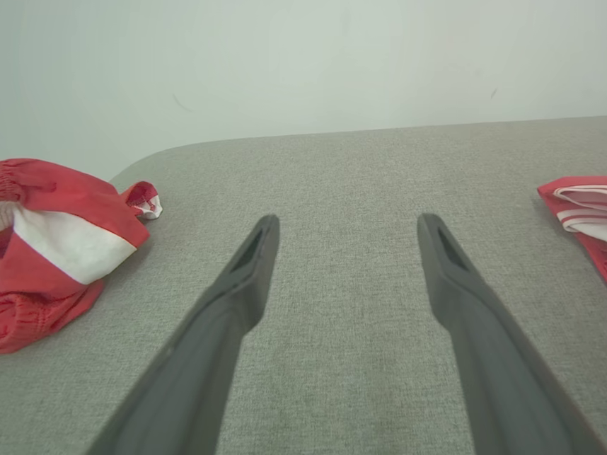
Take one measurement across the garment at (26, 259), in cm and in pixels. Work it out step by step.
Real size ≈ 12.2 cm
Edges: (26, 159), (26, 344)
Size in pixels = 344 - 159 = 185 px
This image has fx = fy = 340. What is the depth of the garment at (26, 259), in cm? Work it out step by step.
Distance = focal length × real size / size in pixels = 340 × 12.2 / 185 = 22.4 cm
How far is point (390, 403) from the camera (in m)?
0.18
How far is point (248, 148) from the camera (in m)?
0.47
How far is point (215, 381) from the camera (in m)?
0.07
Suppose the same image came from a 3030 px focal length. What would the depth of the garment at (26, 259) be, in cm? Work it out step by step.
Distance = focal length × real size / size in pixels = 3030 × 12.2 / 185 = 199.8 cm
